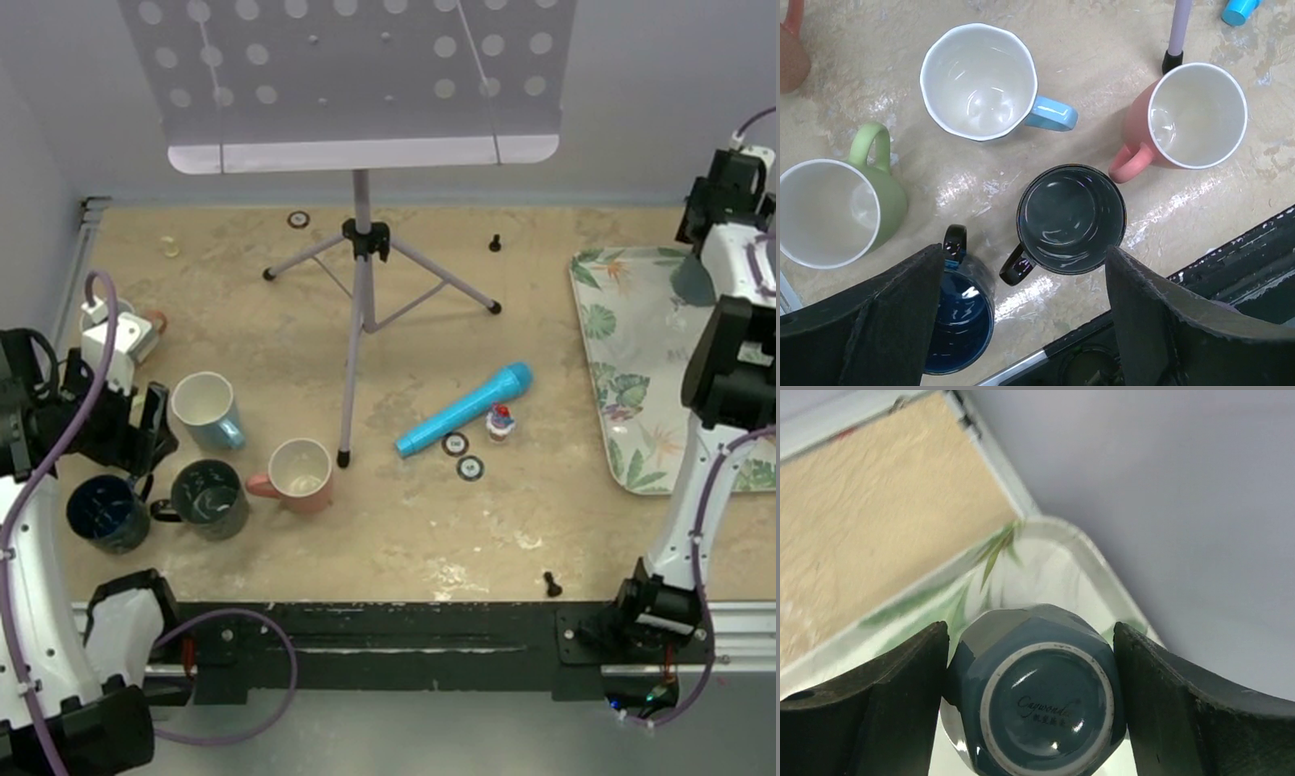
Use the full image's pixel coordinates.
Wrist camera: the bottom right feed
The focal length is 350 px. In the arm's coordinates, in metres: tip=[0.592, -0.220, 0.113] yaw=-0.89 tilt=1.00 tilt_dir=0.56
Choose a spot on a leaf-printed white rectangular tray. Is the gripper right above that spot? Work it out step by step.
Leaf-printed white rectangular tray: pixel (1065, 547)
Spot straight below the gripper: (1030, 649)
Offset right in the picture ≈ 0.038 m
Offset up in the picture ≈ 0.069 m
Picture right, in the arm's axes = (cos(yaw), sin(yaw)) = (cos(-0.89), sin(-0.89)) = (0.629, -0.777)
Picture up, in the arm's axes = (-sin(yaw), cos(yaw)) = (0.777, 0.629)
Move = offset right × picture right + offset up × picture up = 0.038 × (0.629, -0.777) + 0.069 × (0.777, 0.629) = (0.078, 0.014) m
Goal = tip + move = (0.592, -0.220) + (0.078, 0.014) = (0.670, -0.206) m
Distance to move = √(0.078² + 0.014²) = 0.079 m
Lined up (within 0.02 m)? 0.079 ≥ 0.02, so no
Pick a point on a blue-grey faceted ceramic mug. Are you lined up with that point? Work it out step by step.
Blue-grey faceted ceramic mug: pixel (1037, 700)
Spot straight below the gripper: (1030, 649)
Offset right in the picture ≈ -0.006 m
Offset up in the picture ≈ -0.015 m
Picture right, in the arm's axes = (cos(yaw), sin(yaw)) = (cos(-0.89), sin(-0.89)) = (0.629, -0.777)
Picture up, in the arm's axes = (-sin(yaw), cos(yaw)) = (0.777, 0.629)
Move = offset right × picture right + offset up × picture up = -0.006 × (0.629, -0.777) + (-0.015) × (0.777, 0.629) = (-0.015, -0.005) m
Goal = tip + move = (0.592, -0.220) + (-0.015, -0.005) = (0.577, -0.225) m
Distance to move = √((-0.015)² + (-0.005)²) = 0.016 m
Lined up (within 0.02 m)? 0.016 < 0.02, so yes
